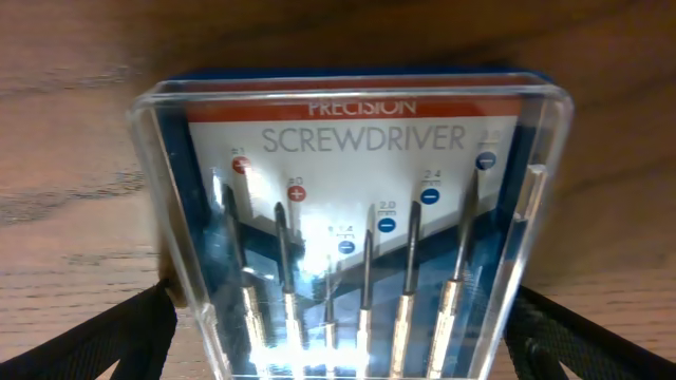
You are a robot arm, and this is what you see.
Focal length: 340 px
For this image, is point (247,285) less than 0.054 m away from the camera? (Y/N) N
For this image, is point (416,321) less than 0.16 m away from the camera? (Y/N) Y
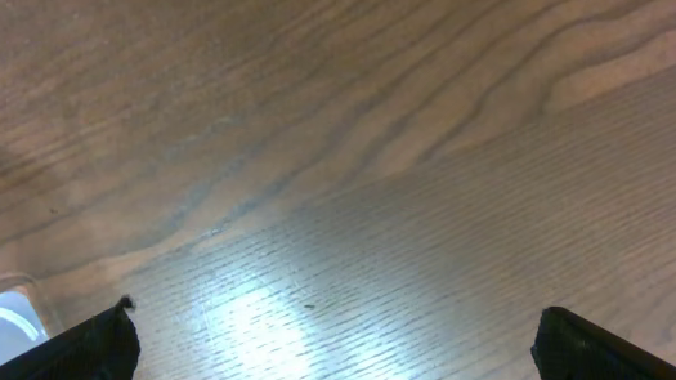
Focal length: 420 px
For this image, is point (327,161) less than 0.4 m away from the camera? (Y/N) Y
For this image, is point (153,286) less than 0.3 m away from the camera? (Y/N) Y
